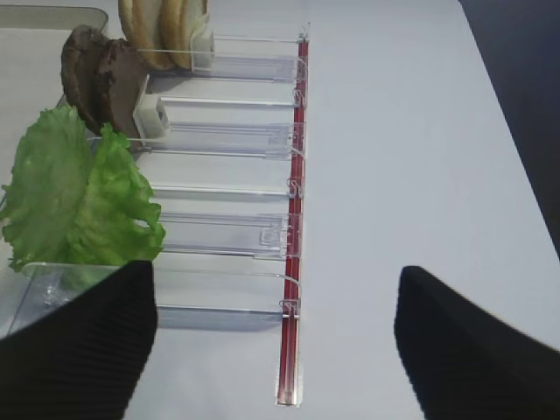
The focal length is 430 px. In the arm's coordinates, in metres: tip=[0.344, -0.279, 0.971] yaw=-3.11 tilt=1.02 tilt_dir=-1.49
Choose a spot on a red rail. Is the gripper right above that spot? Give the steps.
Red rail: pixel (293, 263)
Spot straight below the gripper: (298, 406)
Error right in the picture ≈ -0.002 m
Error up in the picture ≈ 0.094 m
Picture right, in the arm's axes = (cos(yaw), sin(yaw)) = (cos(-3.11), sin(-3.11)) = (-1.000, -0.032)
Picture up, in the arm's axes = (-sin(yaw), cos(yaw)) = (0.032, -1.000)
Move = error right * picture right + error up * picture up = -0.002 * (-1.000, -0.032) + 0.094 * (0.032, -1.000) = (0.005, -0.094) m
Goal = tip + move = (0.344, -0.279) + (0.005, -0.094) = (0.349, -0.373) m
Length of the move = sqrt(0.005^2 + (-0.094)^2) = 0.094 m
Lined up (within 0.02 m)? 0.094 >= 0.02, so no
